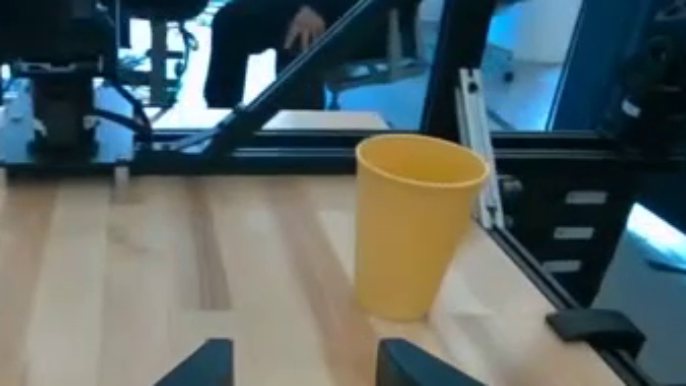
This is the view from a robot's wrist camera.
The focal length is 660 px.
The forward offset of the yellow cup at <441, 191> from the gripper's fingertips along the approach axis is 0.274 metres.
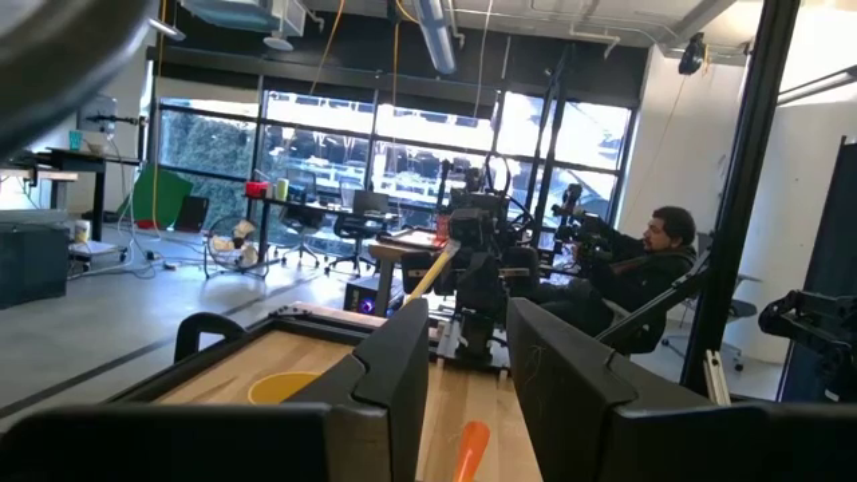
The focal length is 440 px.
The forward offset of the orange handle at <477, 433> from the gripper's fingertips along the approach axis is 0.167 metres.
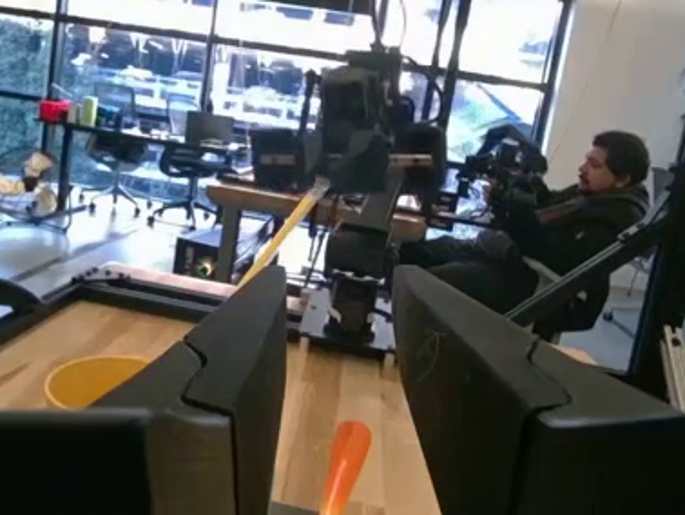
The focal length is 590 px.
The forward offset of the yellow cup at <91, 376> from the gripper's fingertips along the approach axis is 0.228 metres.
